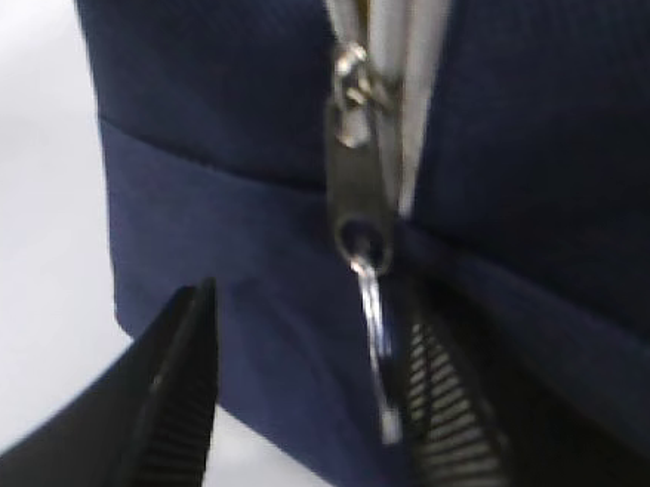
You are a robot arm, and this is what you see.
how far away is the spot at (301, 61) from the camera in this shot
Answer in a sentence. The distance between the camera and the spot at (301, 61) comes out to 10.4 cm.
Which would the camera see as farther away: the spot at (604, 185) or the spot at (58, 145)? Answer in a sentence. Of the spot at (604, 185) and the spot at (58, 145), the more distant from the viewpoint is the spot at (58, 145).
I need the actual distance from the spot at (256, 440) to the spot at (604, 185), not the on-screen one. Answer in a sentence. The vector from the spot at (256, 440) to the spot at (604, 185) has a length of 13.0 cm.
